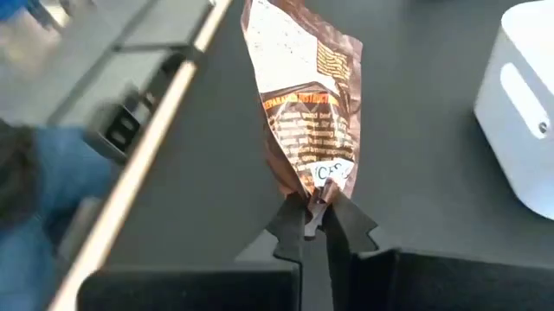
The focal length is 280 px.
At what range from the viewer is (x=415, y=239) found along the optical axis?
0.200 m

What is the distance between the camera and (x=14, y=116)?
6.418 ft

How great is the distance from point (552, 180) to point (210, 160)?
0.261m

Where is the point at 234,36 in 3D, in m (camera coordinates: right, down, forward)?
(-0.064, -0.174, 0.401)

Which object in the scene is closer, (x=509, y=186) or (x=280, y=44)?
(x=280, y=44)

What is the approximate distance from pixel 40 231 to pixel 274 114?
0.725 metres

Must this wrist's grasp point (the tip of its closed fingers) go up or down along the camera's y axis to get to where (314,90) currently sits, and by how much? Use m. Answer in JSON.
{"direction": "up", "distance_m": 0.043}

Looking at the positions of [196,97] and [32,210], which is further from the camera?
[32,210]

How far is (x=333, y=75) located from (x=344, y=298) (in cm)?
8.0

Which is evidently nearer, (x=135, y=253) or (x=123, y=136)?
(x=135, y=253)

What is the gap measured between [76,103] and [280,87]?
2.266m

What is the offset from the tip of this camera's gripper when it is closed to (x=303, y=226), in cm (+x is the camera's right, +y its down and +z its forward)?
(-0.4, 0.0, -3.3)

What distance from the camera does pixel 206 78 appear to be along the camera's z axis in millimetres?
361

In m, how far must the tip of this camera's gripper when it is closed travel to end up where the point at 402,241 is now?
0.129

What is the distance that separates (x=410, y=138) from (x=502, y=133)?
6.5 cm

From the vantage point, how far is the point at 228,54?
37.8 cm

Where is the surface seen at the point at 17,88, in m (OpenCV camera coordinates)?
(-2.045, -0.542, 2.164)

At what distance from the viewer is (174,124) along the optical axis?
0.323 metres

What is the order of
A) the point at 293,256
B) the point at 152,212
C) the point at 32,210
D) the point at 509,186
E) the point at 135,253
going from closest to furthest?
1. the point at 293,256
2. the point at 509,186
3. the point at 135,253
4. the point at 152,212
5. the point at 32,210

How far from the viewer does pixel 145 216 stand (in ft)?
0.854

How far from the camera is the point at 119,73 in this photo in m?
1.970

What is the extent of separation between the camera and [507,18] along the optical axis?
0.191m

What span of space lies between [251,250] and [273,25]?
0.086 meters

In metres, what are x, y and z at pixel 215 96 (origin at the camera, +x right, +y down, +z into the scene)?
(-0.076, -0.074, 0.336)

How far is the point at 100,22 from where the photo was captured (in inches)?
99.92

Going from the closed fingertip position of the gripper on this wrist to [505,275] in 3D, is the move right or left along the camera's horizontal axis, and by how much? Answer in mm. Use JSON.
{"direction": "right", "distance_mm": 17}

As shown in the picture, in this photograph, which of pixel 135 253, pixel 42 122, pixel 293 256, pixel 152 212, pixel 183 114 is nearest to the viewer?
pixel 293 256
